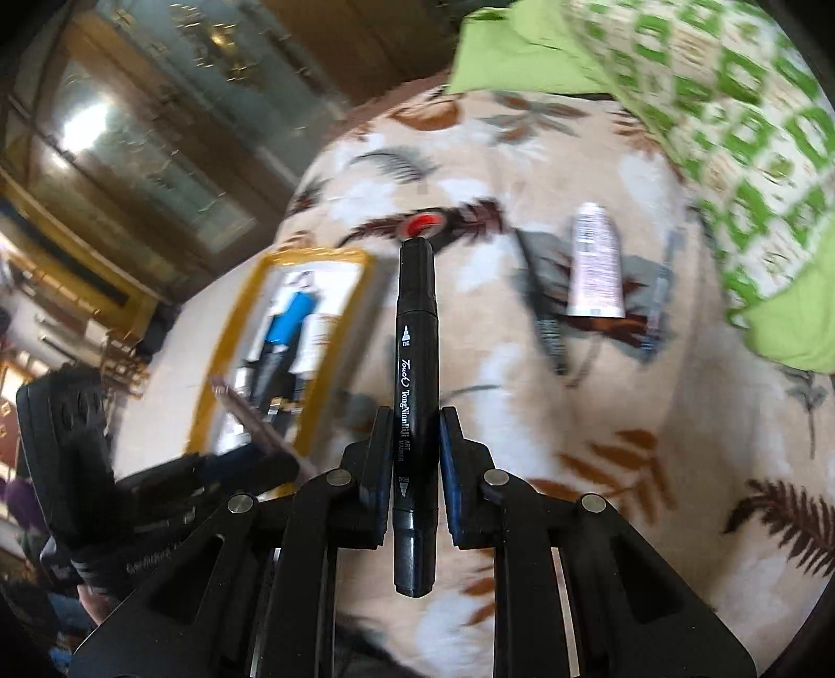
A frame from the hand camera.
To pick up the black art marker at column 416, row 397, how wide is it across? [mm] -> roughly 16 mm
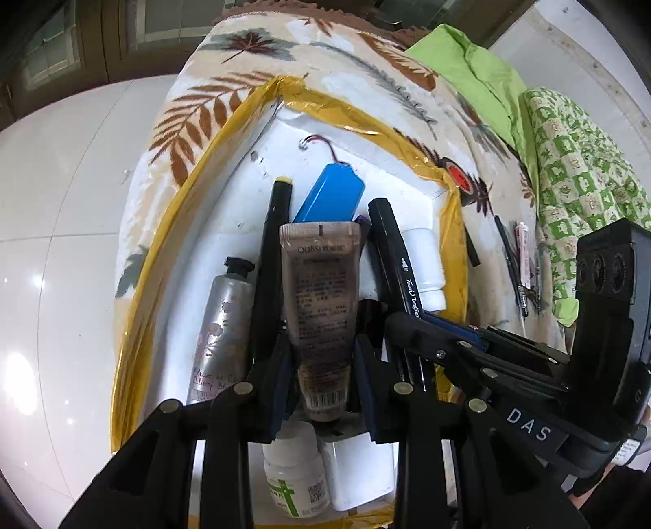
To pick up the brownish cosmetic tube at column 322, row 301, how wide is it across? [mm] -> roughly 30 mm
